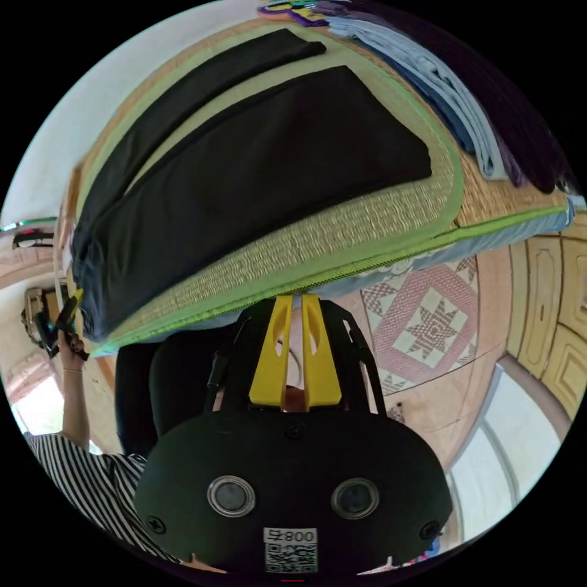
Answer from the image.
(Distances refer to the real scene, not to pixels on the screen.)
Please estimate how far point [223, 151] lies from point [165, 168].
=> Looks like 12.2 cm.
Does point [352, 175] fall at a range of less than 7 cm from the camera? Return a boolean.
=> false
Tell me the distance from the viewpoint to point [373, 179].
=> Roughly 14.6 cm from the viewpoint.
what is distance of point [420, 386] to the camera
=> 88.7 cm, roughly.
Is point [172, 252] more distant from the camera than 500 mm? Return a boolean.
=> false
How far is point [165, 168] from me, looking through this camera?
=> Its depth is about 18.1 cm.
